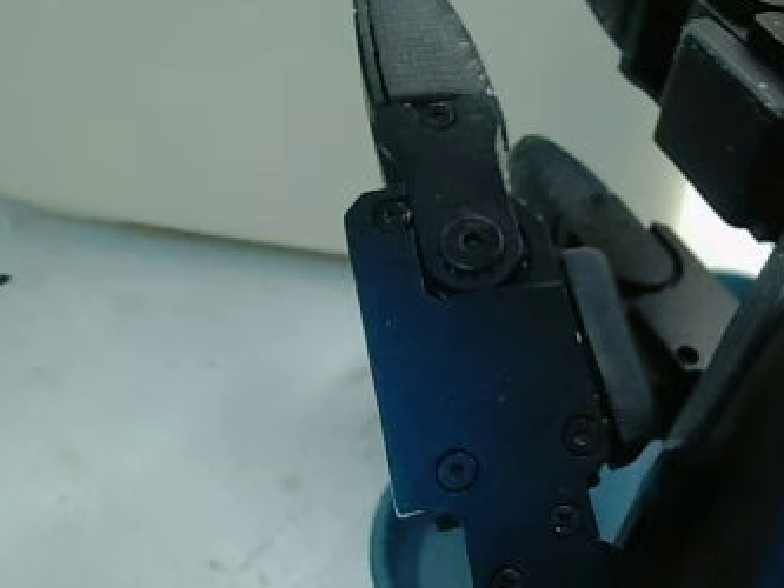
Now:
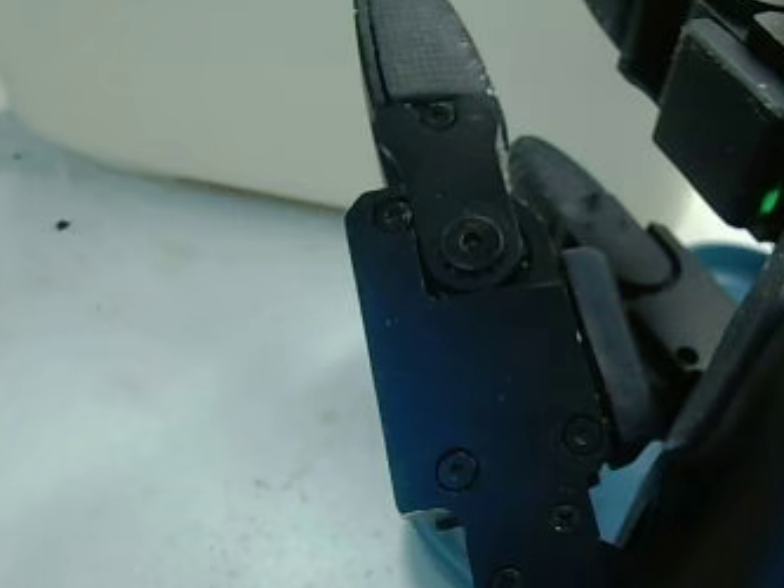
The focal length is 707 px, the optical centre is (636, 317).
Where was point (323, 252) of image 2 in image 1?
[290, 297]
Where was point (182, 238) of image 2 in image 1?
[132, 289]
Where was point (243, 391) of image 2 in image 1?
[197, 459]
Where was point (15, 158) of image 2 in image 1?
out of view
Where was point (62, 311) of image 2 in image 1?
out of view
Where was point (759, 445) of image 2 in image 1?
on the gripper
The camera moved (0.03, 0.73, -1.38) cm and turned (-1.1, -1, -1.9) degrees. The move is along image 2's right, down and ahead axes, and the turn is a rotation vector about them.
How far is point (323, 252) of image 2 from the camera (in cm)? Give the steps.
Same point in image 1: (290, 297)
Lens distortion: small
Corrected for the turn = (290, 297) rotated by (1.1, 1, 1.9) degrees = (306, 272)
Shift in y = 272 - 252 = 20 px
Pixels from centre = 272 - 317 = -45 px
Depth = (focal length · move down - pixels from centre · move ahead) / shift = (707 · 0.73 - (-45) · (-1.38)) / 20 = (516.11 - 62.1) / 20 = 454.01 / 20 = 22.7 cm
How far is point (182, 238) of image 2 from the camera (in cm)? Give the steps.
Same point in image 1: (132, 289)
Lens distortion: small
Corrected for the turn = (132, 289) rotated by (1.1, 1, 1.9) degrees = (151, 260)
Shift in x = 151 - 182 = -31 px
Pixels from centre = 151 - 636 = -485 px
Depth = (focal length · move right - pixels from centre · move ahead) / shift = (707 · 0.03 - (-485) · (-1.38)) / (-31) = (21.21 - 669.3) / (-31) = -648.09 / (-31) = 20.9 cm
